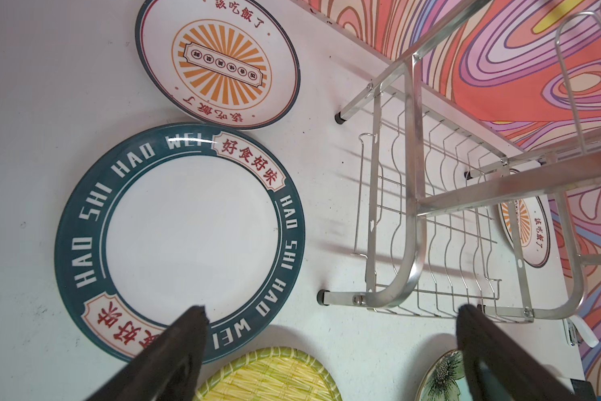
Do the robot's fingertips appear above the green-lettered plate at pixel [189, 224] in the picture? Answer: no
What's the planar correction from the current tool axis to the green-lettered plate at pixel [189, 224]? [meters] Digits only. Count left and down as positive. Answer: (+0.134, +0.073)
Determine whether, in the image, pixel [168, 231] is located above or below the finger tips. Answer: above
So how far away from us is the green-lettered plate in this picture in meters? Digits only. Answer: 0.259
